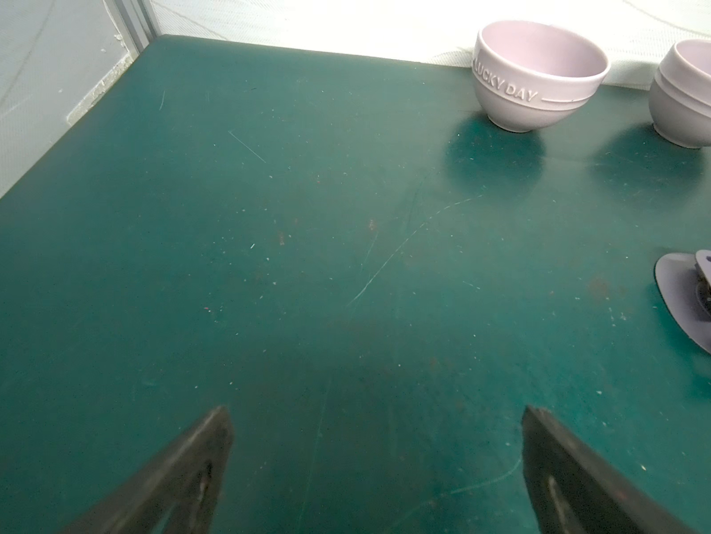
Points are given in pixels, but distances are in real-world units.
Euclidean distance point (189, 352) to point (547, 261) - 229 mm.
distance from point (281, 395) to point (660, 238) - 289 mm.
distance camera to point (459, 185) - 239 mm.
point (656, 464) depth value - 136 mm.
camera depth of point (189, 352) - 166 mm.
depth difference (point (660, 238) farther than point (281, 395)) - 58 mm.
